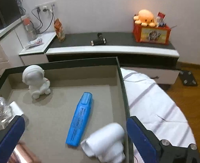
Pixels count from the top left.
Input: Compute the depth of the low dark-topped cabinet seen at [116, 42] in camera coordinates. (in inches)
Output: Roughly 40.0 inches.
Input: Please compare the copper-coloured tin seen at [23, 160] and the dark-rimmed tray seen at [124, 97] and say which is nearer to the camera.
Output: The copper-coloured tin.
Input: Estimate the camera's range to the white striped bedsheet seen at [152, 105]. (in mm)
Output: Roughly 224 millimetres.
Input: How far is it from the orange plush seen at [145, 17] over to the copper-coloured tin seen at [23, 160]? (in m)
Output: Roughly 1.079 metres.
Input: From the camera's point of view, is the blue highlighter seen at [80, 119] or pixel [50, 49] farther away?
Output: Pixel [50, 49].
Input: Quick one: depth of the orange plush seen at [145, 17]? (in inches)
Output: Roughly 33.4 inches.
